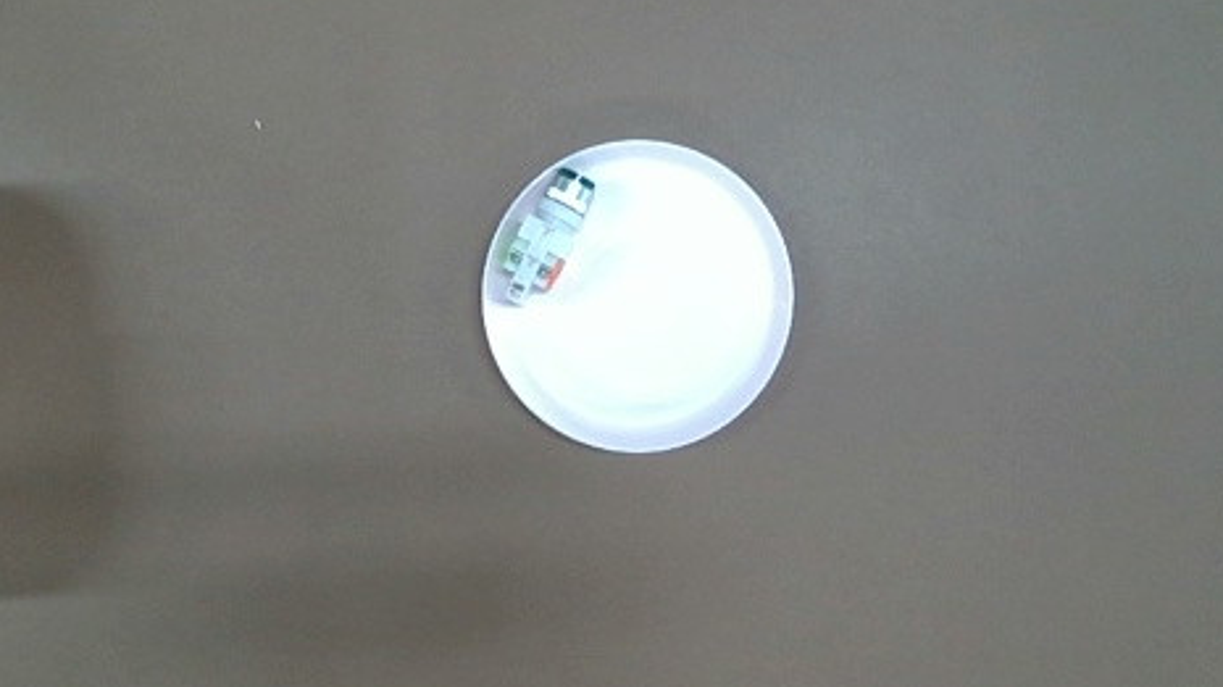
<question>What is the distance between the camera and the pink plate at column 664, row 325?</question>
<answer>62.0 cm</answer>
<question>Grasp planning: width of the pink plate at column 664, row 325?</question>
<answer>18.5 cm</answer>
